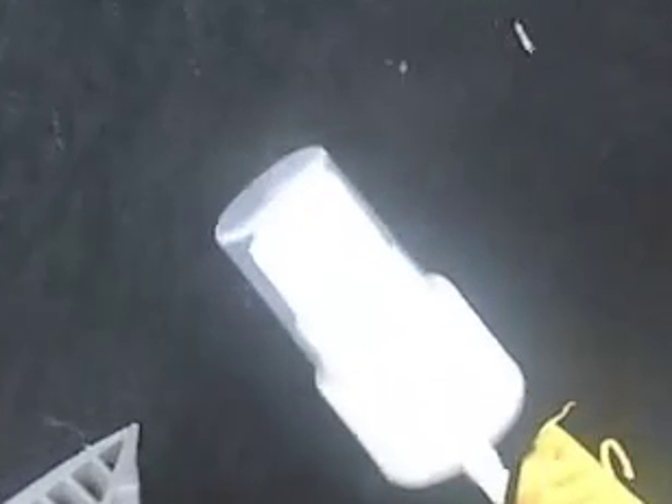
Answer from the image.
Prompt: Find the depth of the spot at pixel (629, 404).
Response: 0.138 metres.

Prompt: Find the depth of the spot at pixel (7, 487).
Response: 0.130 metres.

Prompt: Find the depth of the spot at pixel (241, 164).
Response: 0.120 metres.

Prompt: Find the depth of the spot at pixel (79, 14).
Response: 0.112 metres.

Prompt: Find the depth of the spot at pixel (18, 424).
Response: 0.127 metres.

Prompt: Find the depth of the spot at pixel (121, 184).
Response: 0.119 metres.

